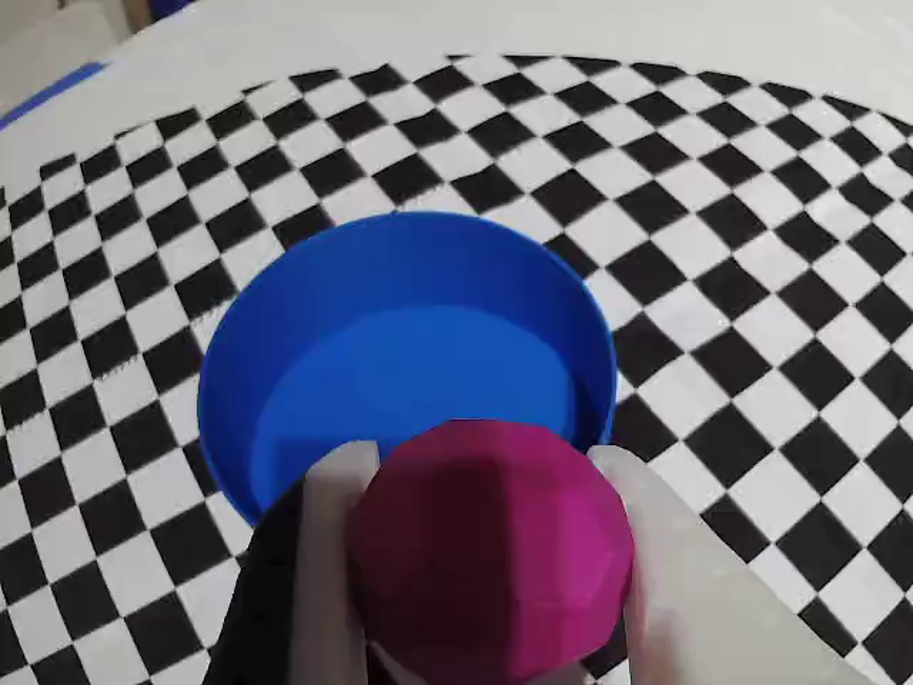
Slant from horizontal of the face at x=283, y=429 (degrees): 5
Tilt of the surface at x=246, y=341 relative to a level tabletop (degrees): 85
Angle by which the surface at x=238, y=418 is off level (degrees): 87
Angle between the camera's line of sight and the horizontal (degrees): 55
